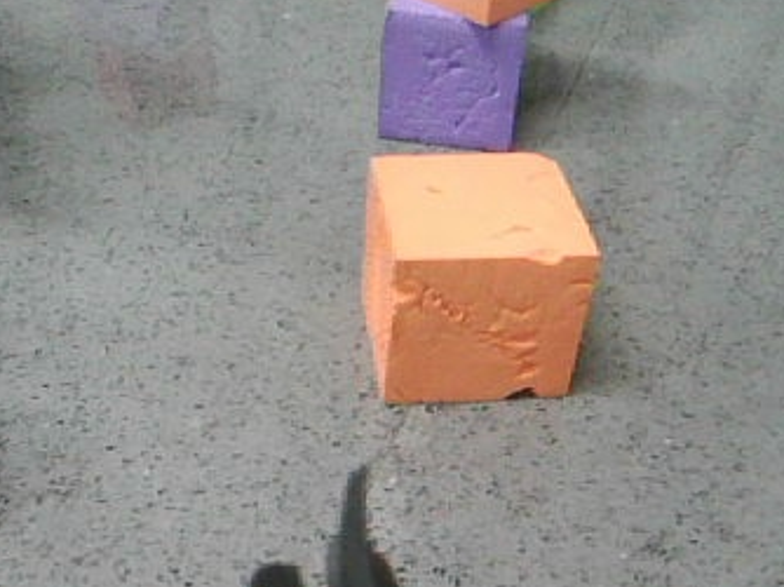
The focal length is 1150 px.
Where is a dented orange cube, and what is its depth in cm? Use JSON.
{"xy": [484, 259], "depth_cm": 34.4}
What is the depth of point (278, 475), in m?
0.355
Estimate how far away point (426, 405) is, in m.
0.380
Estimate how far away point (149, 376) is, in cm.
38.9
